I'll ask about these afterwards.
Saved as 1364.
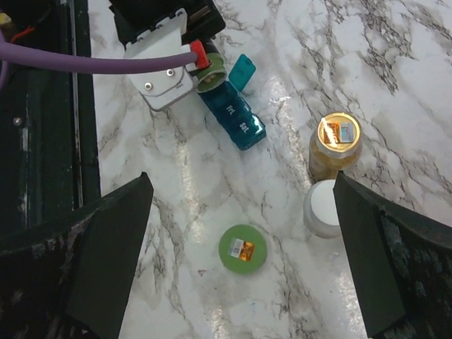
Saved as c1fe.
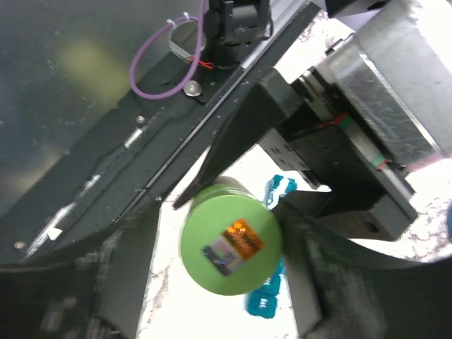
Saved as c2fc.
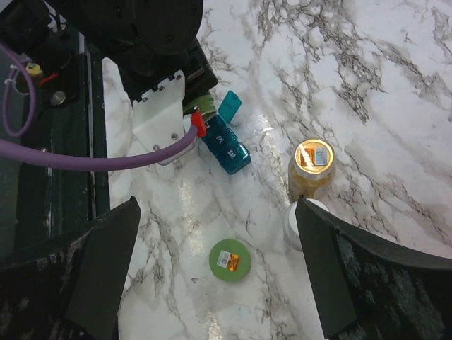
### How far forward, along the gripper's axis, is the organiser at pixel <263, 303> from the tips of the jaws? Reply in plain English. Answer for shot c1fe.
Looking down the gripper's axis, the fingertips are behind the organiser at pixel <263, 303> by 0.021 m.

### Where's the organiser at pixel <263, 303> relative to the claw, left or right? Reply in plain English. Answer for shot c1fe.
The organiser at pixel <263, 303> is positioned to the gripper's right.

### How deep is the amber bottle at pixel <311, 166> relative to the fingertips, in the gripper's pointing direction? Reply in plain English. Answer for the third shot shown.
For the fingertips to be even with the amber bottle at pixel <311, 166>, the arm must advance 0.094 m.

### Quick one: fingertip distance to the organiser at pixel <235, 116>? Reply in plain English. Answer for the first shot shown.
Measured at the fingertips, my distance to the organiser at pixel <235, 116> is 0.235 m.

